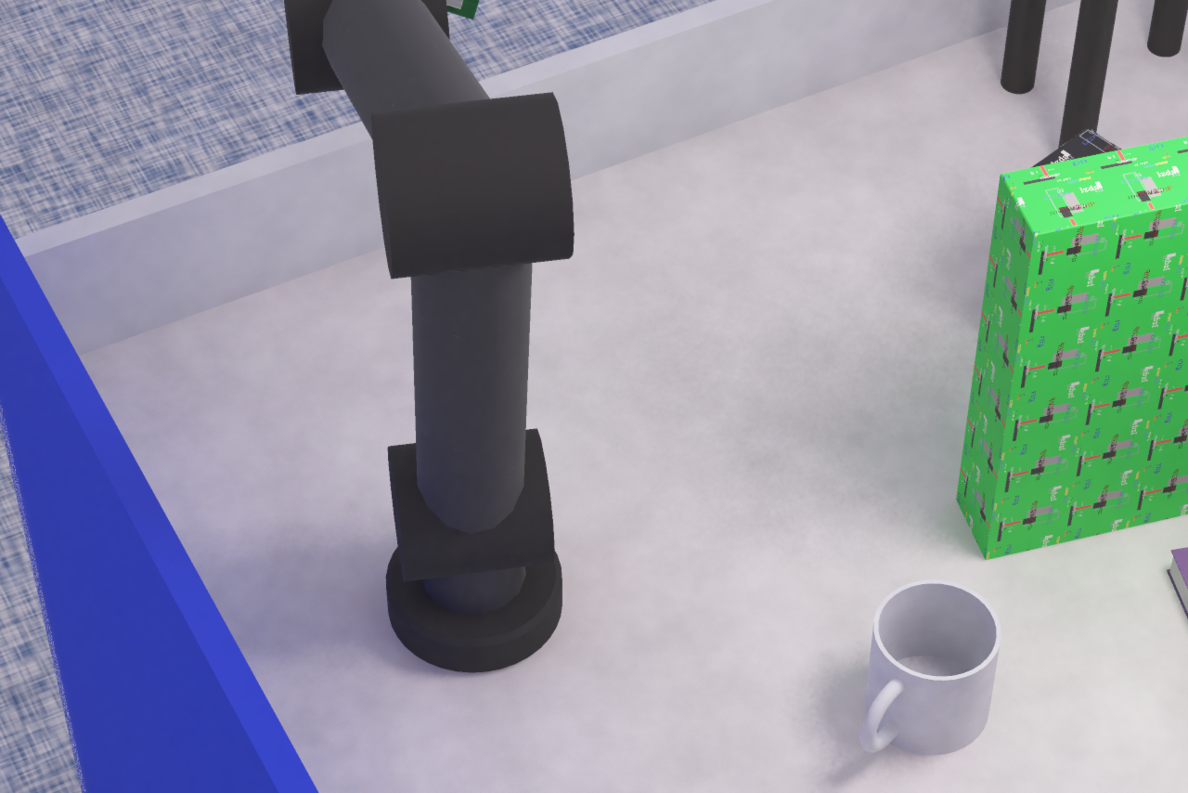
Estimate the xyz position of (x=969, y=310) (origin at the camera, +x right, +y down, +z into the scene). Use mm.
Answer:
(276, -63, 2191)

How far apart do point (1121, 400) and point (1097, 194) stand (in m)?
0.177

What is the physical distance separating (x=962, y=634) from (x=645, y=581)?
222mm

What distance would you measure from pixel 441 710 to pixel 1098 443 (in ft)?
1.535

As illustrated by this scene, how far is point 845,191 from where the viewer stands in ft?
7.469

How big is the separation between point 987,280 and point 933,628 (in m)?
0.232

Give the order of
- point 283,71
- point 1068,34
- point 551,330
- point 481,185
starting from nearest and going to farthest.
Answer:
point 481,185, point 551,330, point 1068,34, point 283,71

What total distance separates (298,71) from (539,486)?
11.88 inches

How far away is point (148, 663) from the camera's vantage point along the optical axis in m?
1.947

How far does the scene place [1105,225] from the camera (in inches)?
71.38

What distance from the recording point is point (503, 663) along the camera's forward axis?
195.9cm

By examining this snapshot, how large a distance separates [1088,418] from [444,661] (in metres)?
0.451

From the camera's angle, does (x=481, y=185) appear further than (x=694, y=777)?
No

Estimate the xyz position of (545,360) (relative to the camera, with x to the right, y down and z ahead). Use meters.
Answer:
(-0.035, -0.026, 2.157)

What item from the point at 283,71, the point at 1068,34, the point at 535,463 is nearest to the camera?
the point at 535,463

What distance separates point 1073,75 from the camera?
87.52 inches

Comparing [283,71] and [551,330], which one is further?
[283,71]

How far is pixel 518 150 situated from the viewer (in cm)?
154.9

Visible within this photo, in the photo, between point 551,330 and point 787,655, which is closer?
point 787,655

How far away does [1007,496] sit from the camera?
1983 mm

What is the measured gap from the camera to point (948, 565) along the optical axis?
6.649 ft

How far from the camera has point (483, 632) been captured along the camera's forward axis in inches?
76.52

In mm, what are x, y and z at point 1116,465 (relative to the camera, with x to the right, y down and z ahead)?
(350, 46, 1993)
